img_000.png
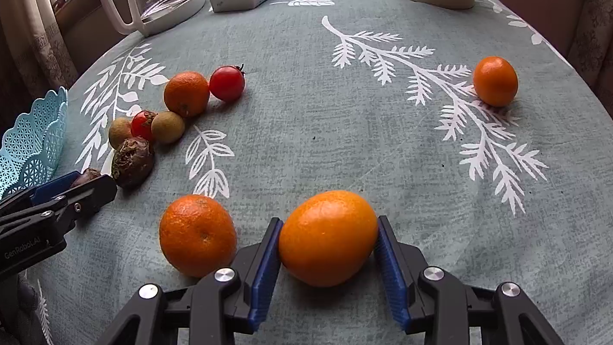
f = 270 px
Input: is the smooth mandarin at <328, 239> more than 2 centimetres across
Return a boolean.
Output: True
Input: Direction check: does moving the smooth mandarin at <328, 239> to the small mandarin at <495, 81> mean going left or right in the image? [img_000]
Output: Right
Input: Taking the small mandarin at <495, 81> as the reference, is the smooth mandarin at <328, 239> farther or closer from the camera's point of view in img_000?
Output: Closer
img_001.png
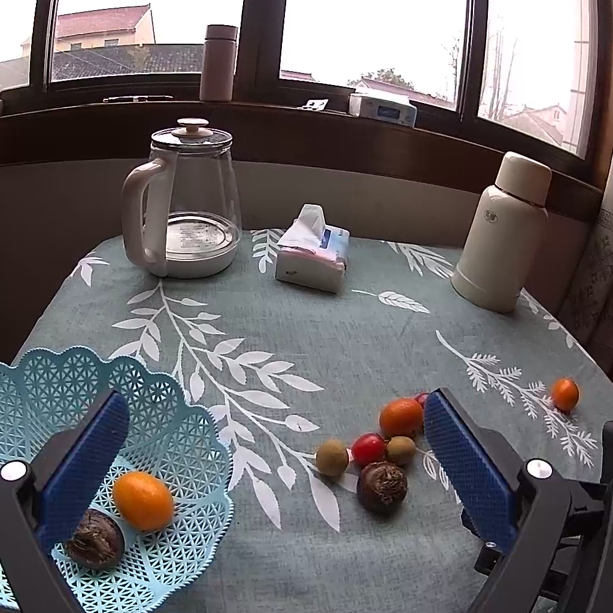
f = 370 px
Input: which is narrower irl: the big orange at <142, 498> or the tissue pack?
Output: The big orange
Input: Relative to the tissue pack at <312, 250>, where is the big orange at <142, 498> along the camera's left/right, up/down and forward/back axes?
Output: 13.3 centimetres to the left, 18.3 centimetres down, 30.2 centimetres back
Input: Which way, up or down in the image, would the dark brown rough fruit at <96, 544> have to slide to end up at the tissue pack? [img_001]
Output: Up
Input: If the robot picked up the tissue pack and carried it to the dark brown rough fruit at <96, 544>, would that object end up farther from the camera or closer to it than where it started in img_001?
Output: Closer
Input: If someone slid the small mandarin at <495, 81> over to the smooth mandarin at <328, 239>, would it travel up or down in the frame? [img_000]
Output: Down
